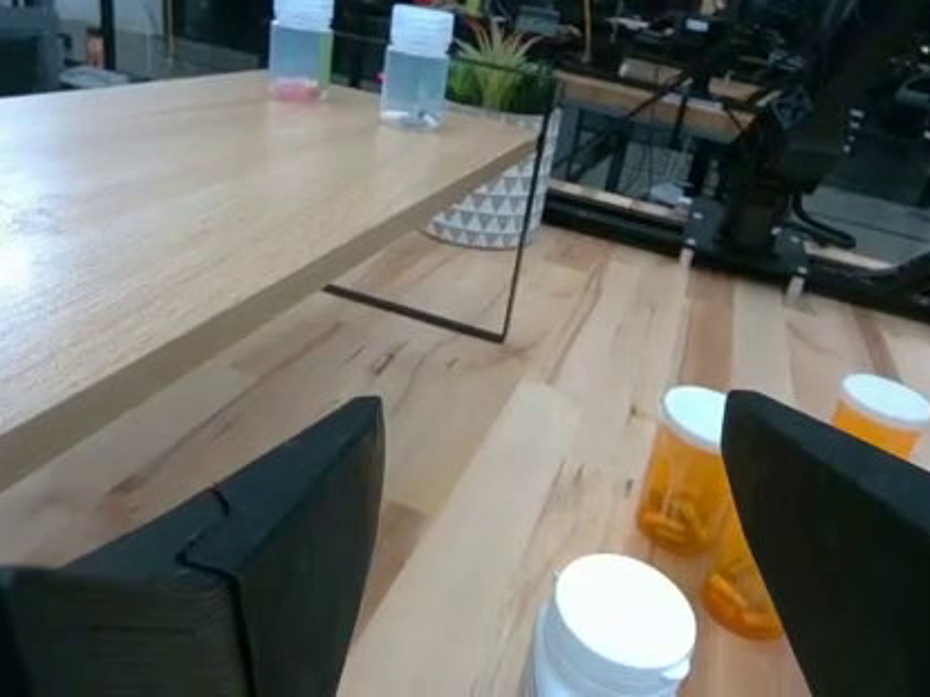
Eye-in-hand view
If the robot turns its camera a little to the left, does the white bottle at (617, 628) move toward the middle of the view?
No.
Which side edge of the image is the white cap at (879, 397) not close to, right or left?
Left.
Suppose the image is mirrored top-to-bottom; is the white bottle at (617, 628) then positioned higher in it than the white cap at (879, 397)?
Yes.
Does dragging the white bottle at (617, 628) rightward take it away from the middle of the image?
Yes.
With only the camera's flash lighting them and equally reflective surfaces, which should I tell someone will look brighter, the white cap at (879, 397) or the white bottle at (617, 628)?
The white bottle.
